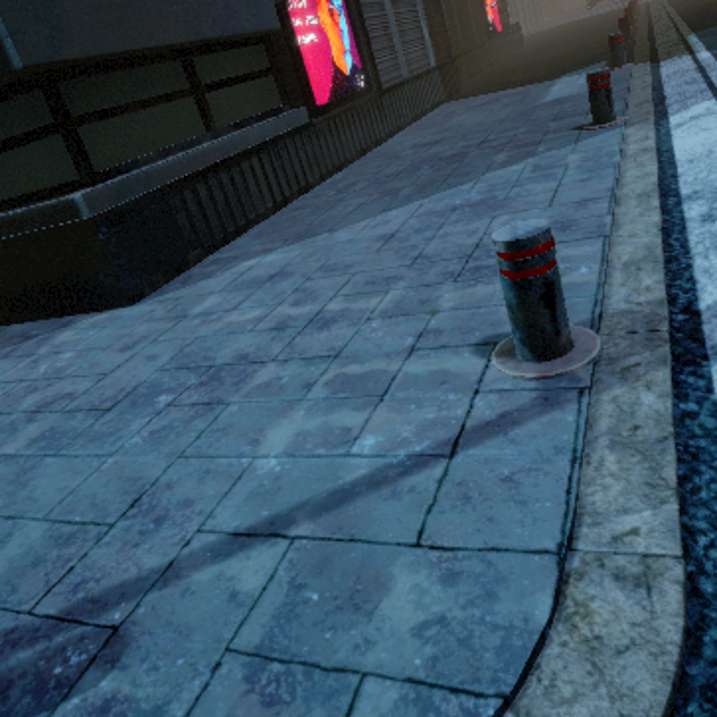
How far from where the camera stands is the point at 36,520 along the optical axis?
269cm

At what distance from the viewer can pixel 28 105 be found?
5438mm

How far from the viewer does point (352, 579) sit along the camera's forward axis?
187 centimetres

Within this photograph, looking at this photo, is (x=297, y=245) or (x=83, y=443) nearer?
(x=83, y=443)

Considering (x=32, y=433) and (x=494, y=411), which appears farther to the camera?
(x=32, y=433)

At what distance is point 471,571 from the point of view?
5.80ft

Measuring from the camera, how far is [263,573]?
2.00m

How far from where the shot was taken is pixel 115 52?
17.8 feet

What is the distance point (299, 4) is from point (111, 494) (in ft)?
25.7

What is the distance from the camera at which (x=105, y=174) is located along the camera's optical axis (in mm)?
5623

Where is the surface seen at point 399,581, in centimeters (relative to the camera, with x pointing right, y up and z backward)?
(12, -62, -181)

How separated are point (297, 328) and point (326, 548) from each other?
195 cm

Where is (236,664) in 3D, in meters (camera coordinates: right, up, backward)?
(-0.32, -0.80, -1.73)

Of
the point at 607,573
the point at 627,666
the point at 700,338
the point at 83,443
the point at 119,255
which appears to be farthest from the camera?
the point at 119,255

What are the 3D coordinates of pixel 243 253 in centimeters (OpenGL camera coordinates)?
(-109, 102, -599)

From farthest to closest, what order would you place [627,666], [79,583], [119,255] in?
[119,255], [79,583], [627,666]

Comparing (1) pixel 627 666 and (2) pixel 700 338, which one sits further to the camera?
(2) pixel 700 338

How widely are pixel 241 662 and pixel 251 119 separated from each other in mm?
7106

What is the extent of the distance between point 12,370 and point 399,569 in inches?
157

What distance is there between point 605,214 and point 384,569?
306 centimetres

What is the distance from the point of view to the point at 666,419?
83.7 inches

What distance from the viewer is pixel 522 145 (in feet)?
22.5

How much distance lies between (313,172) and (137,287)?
3.61 m
